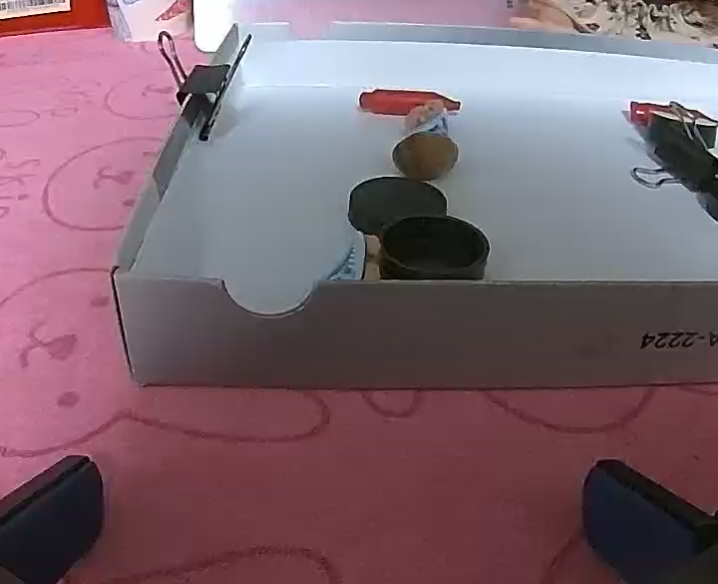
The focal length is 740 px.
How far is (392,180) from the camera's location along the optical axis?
265 mm

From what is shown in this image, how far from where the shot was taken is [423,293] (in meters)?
0.170

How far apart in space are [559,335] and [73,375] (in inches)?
5.02

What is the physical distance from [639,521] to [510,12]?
415mm

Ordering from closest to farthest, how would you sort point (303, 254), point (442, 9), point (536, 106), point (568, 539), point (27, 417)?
point (568, 539)
point (27, 417)
point (303, 254)
point (536, 106)
point (442, 9)

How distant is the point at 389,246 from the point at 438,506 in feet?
0.296

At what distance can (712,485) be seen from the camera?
163mm

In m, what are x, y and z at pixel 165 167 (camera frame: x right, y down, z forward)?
(-0.059, -0.038, 0.222)

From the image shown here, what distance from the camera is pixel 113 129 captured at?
0.330 metres

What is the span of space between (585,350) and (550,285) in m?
0.024

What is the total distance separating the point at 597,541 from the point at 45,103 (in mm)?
342

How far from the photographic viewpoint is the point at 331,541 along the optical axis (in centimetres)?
15.2

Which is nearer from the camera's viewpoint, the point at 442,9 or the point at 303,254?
the point at 303,254

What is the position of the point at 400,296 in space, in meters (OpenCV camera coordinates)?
(0.009, 0.001, 0.171)

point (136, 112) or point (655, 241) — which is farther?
point (136, 112)

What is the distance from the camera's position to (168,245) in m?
0.208

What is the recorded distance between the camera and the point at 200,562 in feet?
0.478

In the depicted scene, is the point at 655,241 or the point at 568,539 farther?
the point at 655,241

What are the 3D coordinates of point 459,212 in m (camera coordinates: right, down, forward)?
(0.036, -0.028, 0.263)

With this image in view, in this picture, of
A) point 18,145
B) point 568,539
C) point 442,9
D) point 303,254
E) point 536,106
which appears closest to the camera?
point 568,539

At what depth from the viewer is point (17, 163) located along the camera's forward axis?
30.0 cm

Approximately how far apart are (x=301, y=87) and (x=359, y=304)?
0.707 ft

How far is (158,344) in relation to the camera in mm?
179
